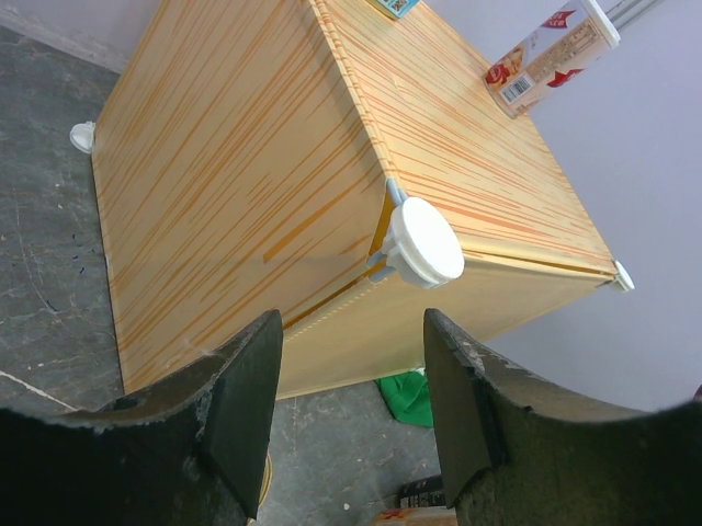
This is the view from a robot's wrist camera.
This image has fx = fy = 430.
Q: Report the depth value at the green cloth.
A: 585 millimetres.
